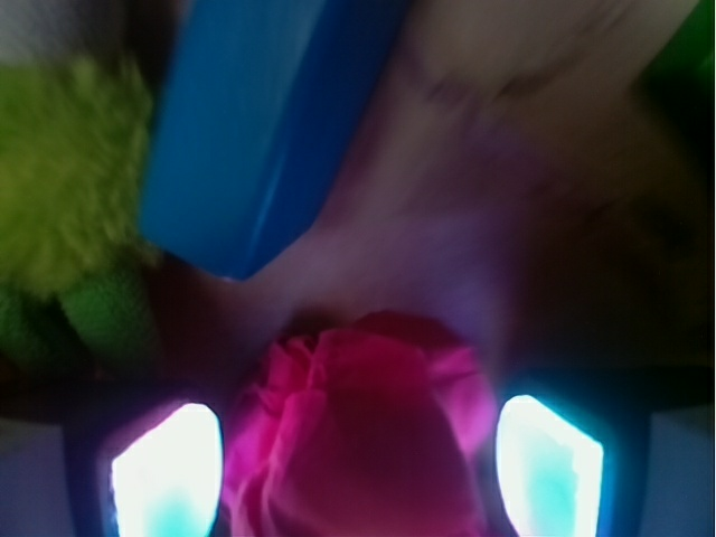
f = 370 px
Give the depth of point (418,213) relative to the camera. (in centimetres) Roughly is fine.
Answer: 7 centimetres
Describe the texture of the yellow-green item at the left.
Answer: Fuzzy and plush-like
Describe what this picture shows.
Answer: A dim, blurry close-up shows a crumpled pink cloth-like item between two brightly lit gripper fingers, with a blue object and a fuzzy yellow-green item beyond it on a dark surface.
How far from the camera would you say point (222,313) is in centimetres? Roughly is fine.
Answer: 7 centimetres
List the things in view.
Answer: A crumpled pink item, a smooth blue object, a fuzzy yellow-green item, part of a green object at the top right, and two glowing gripper fingers are in view.
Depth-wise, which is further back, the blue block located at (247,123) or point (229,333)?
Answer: point (229,333)
